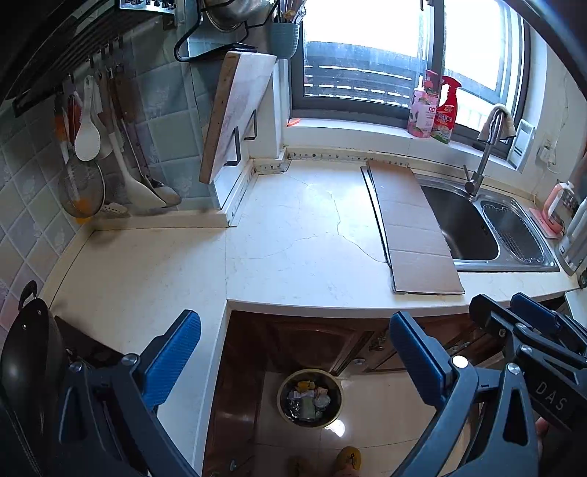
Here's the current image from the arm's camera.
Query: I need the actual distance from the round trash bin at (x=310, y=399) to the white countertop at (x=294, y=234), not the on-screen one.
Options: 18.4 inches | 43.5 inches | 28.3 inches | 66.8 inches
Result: 28.3 inches
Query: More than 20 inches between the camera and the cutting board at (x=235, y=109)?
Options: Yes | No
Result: No
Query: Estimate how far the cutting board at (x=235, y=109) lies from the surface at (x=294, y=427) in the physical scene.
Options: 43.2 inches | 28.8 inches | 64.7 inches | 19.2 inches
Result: 43.2 inches
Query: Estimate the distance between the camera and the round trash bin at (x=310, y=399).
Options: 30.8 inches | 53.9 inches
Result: 30.8 inches
